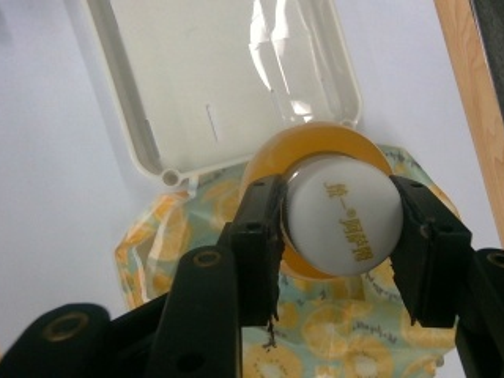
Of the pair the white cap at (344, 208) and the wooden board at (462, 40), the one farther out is the wooden board.
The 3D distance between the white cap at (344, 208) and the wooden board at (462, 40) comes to 42.8 centimetres.
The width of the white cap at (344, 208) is 3.1 centimetres.
